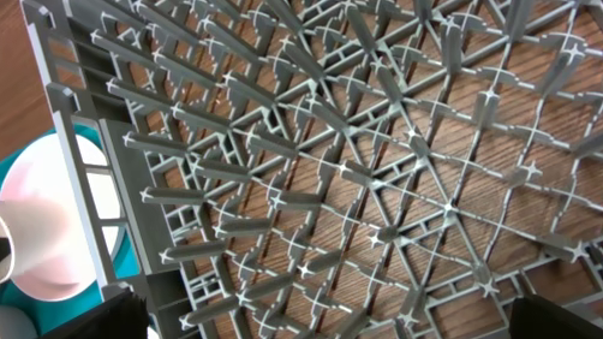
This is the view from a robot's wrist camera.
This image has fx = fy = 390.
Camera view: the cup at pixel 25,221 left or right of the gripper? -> Left
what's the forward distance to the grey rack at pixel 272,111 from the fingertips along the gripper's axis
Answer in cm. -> 29.1 centimetres
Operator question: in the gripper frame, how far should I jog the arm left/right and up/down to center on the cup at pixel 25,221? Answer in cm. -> Left by 28.8 centimetres and down by 12.4 centimetres
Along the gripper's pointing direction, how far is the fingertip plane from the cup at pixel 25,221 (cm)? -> 23.9 centimetres
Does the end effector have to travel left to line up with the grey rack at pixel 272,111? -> Yes
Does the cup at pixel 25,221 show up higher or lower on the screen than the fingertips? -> Higher
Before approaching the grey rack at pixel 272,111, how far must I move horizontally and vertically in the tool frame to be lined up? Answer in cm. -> Left by 5.5 centimetres and down by 3.2 centimetres
